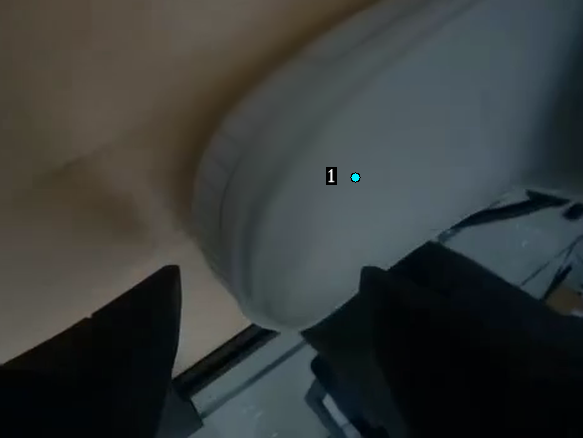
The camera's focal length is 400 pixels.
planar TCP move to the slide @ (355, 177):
right: 0.024 m; up: 0.027 m
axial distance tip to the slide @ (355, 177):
0.013 m
